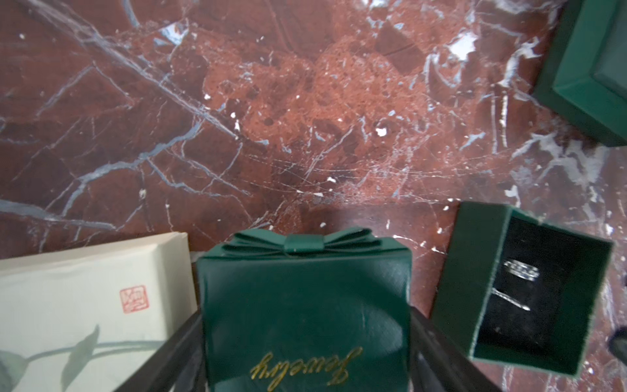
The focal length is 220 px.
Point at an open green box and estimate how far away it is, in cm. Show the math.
Location: (471, 271)
Opposite edges: (499, 363), (537, 220)
Apparent span = √((537 - 499)² + (363 - 220)²) = 148 px
Actual span ≈ 8.5 cm
Distance from the camera = focal length × actual span / apparent span = 220 × 8.5 / 148 = 12.6 cm
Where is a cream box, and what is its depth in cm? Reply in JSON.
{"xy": [85, 299], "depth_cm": 7.9}
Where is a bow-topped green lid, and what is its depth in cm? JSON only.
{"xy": [305, 288], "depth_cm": 7.9}
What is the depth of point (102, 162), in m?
0.111
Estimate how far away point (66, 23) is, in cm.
10.5
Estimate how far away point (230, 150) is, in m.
0.121
